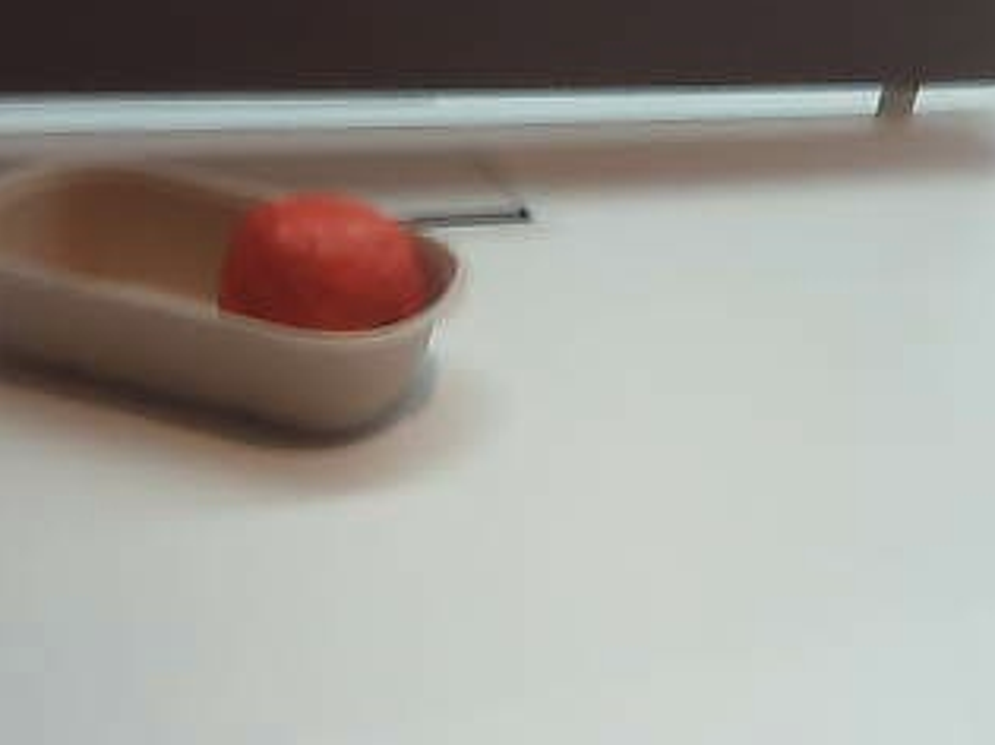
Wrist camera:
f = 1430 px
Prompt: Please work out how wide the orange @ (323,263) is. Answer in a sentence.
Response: A grasp on the orange @ (323,263) requires a jaw opening of about 7.2 cm.

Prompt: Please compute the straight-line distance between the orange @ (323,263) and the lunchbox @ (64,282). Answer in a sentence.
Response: The 3D distance between the orange @ (323,263) and the lunchbox @ (64,282) comes to 8.8 cm.

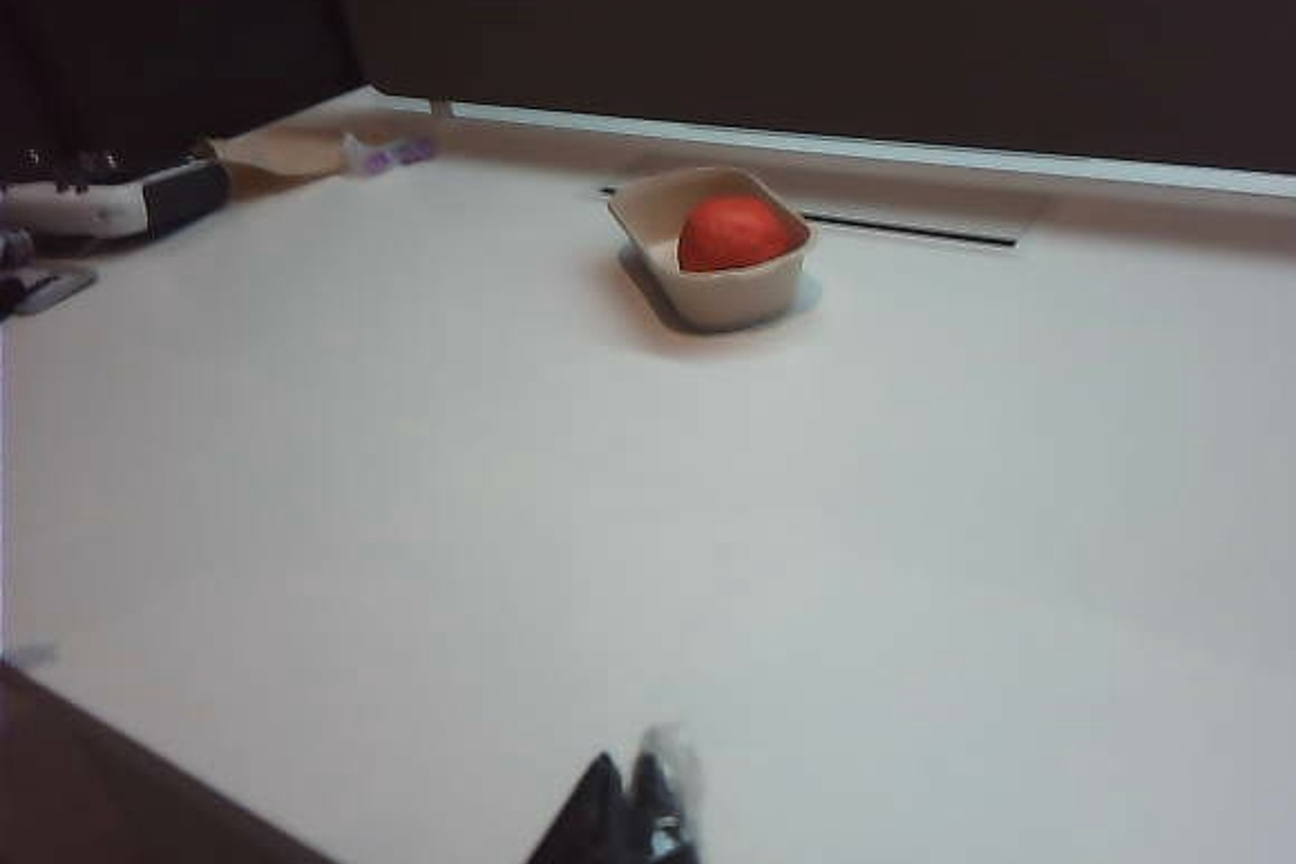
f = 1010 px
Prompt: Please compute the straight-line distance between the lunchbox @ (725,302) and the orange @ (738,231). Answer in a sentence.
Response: The 3D distance between the lunchbox @ (725,302) and the orange @ (738,231) comes to 4.6 cm.

